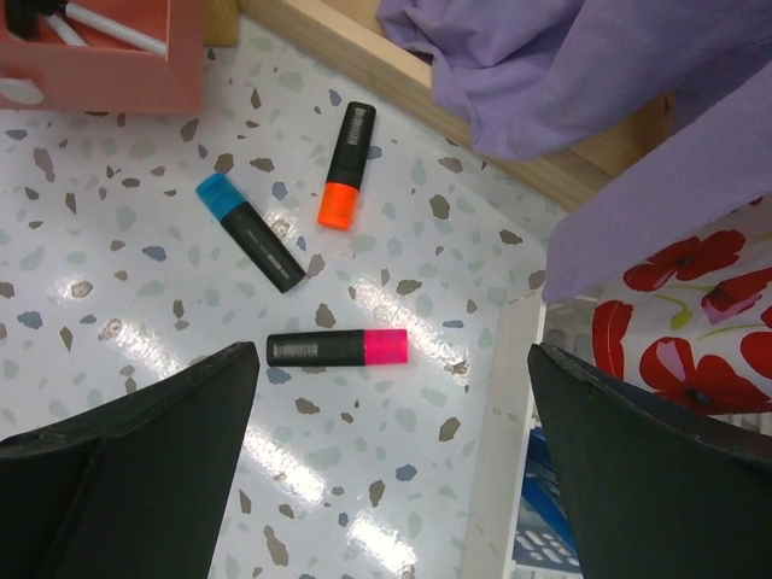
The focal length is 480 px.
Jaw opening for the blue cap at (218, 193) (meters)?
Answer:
Somewhere near 0.025m.
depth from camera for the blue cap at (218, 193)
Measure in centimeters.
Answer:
Approximately 36.0cm.
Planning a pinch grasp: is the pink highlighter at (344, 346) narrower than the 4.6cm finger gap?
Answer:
Yes.
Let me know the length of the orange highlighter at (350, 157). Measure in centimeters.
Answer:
It measures roughly 10.6cm.
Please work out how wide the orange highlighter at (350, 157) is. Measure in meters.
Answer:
Close to 0.025m.
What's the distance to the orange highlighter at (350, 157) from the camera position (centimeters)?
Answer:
Roughly 37.1cm from the viewpoint.
